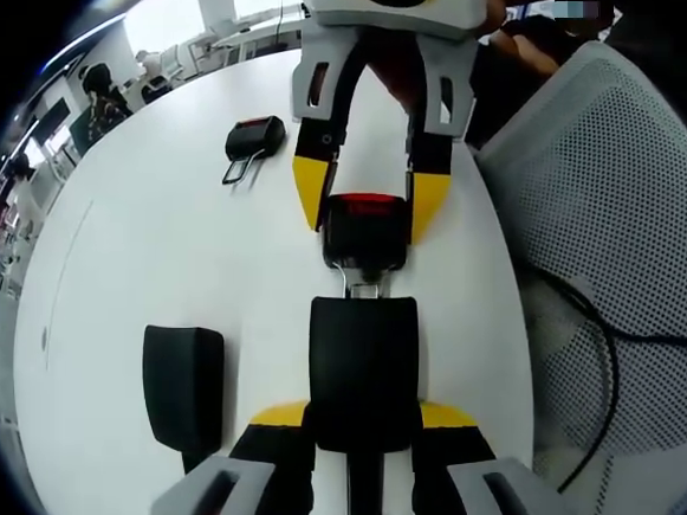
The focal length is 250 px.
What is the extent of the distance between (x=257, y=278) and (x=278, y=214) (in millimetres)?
51

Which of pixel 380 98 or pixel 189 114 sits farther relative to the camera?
pixel 189 114

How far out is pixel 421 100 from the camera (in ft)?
0.361

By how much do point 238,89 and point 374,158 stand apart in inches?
12.65

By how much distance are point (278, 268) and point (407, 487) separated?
154 millimetres

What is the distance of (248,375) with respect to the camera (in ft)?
0.416

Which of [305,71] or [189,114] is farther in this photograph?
[189,114]

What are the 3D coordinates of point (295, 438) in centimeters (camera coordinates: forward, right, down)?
(6.6, -1.7, 5.9)

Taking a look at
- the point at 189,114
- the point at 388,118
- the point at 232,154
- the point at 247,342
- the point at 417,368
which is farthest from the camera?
the point at 189,114

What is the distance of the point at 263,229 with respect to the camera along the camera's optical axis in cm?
17.5

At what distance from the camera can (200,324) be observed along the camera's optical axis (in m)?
0.144

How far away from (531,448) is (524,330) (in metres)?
0.080

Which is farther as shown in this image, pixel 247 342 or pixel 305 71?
pixel 247 342

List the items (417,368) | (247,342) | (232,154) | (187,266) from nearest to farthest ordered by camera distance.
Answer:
(417,368)
(247,342)
(187,266)
(232,154)

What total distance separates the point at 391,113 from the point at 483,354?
24.8 centimetres

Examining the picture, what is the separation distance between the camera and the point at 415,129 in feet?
0.381

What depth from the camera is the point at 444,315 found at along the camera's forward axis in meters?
0.135

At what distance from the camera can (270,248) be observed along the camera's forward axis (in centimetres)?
16.6

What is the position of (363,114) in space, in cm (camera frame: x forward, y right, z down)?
(24.1, 1.9, -15.6)

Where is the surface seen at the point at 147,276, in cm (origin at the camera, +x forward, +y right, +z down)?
(16.7, -17.0, 1.1)

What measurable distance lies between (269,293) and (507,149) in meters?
0.224

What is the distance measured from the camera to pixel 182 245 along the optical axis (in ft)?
0.581

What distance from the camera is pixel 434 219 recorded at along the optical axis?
0.167 meters
